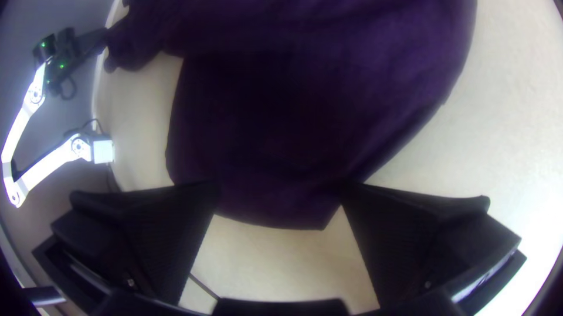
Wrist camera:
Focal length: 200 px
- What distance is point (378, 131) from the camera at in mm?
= 94
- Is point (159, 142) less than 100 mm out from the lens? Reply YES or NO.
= NO
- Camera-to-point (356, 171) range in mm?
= 102
